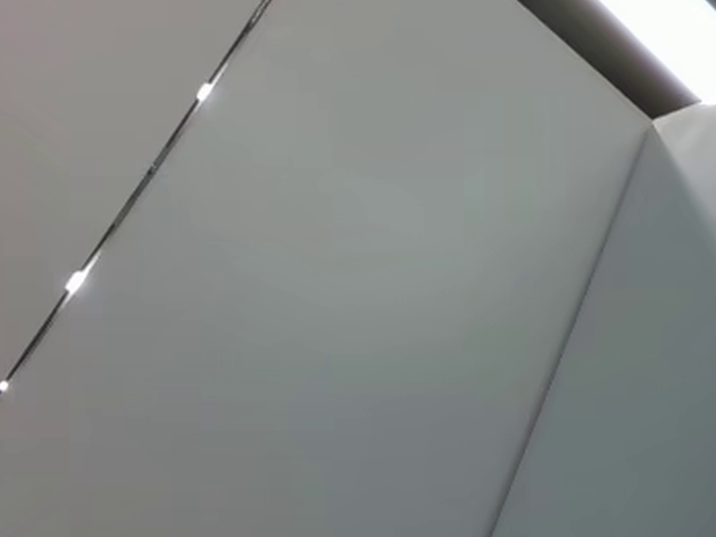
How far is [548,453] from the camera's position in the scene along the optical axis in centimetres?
94.8

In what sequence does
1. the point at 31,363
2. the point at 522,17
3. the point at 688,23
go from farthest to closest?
the point at 688,23, the point at 522,17, the point at 31,363

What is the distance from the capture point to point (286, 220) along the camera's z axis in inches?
36.65

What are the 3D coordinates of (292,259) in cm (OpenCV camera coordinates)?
(-4.8, -0.7, 92.3)

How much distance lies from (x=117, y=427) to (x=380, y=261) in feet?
0.80

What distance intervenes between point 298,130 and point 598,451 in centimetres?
33.2

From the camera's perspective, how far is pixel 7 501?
2.553 ft

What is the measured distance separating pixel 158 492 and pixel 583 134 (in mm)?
505

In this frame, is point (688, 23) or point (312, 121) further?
point (688, 23)

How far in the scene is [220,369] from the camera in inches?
34.28

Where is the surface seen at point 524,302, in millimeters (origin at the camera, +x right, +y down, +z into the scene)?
(136, 28, 1015)

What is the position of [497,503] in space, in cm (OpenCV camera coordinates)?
(10.7, 18.1, 94.6)

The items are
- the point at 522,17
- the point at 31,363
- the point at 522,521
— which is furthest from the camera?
the point at 522,17

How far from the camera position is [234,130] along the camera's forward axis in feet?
3.06

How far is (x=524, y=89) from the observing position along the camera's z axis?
107.9cm

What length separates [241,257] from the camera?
90.4cm

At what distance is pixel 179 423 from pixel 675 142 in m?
0.53

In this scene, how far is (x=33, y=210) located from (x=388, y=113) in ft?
0.98

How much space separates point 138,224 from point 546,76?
16.16 inches

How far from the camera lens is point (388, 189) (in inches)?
38.67

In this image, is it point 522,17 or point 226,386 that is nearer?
point 226,386

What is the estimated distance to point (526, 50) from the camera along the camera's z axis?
1.09 meters
